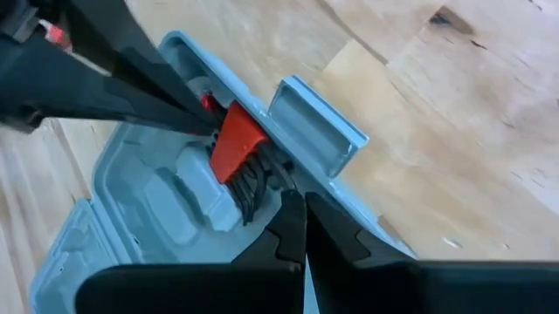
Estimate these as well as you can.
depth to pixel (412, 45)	11.6 centimeters
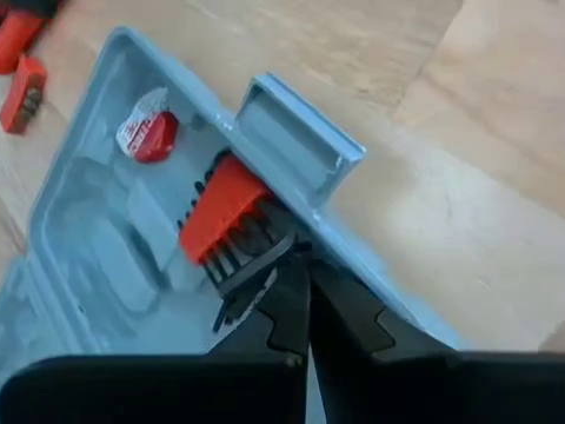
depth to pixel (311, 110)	12.7 centimeters
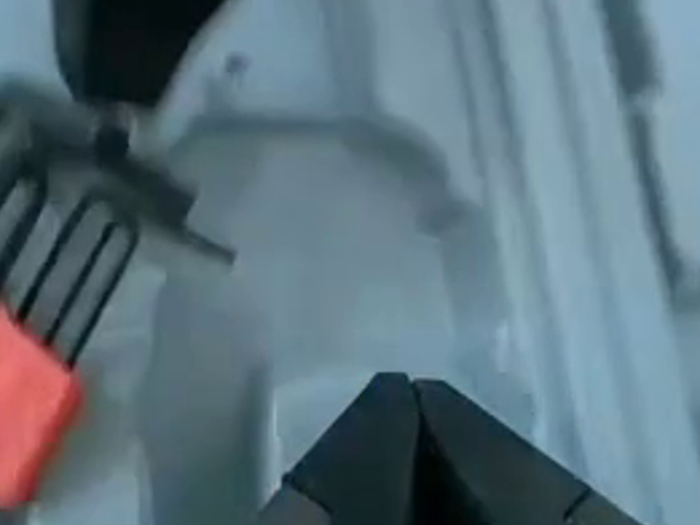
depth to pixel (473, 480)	7.6 centimeters
